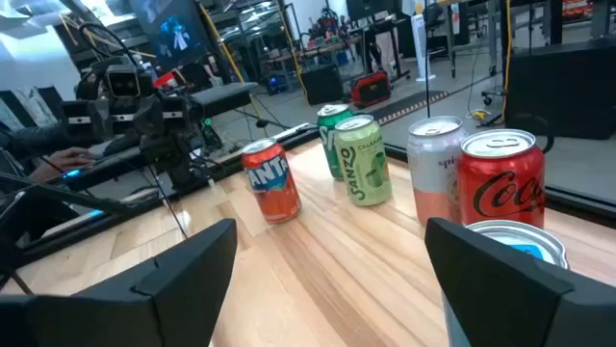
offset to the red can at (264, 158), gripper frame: left: 7 centimetres / down: 8 centimetres / forward: 33 centimetres
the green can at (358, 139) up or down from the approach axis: down
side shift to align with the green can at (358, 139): right: 6 centimetres
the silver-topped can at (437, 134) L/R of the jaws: right
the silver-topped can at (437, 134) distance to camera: 32 centimetres
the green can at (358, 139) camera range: 41 centimetres
